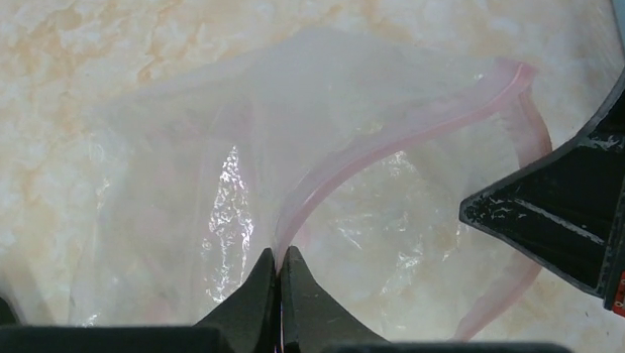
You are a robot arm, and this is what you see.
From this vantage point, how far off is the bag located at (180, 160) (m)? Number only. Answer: 0.377
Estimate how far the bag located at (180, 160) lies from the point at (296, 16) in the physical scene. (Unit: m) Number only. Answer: 0.166
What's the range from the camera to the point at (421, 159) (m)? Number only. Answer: 0.365
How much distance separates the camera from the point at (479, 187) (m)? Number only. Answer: 0.356
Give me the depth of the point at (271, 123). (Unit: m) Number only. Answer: 0.378
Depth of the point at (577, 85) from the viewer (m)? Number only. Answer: 0.368
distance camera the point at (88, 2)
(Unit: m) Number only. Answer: 0.419
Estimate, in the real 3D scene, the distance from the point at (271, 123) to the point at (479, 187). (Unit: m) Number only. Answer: 0.178
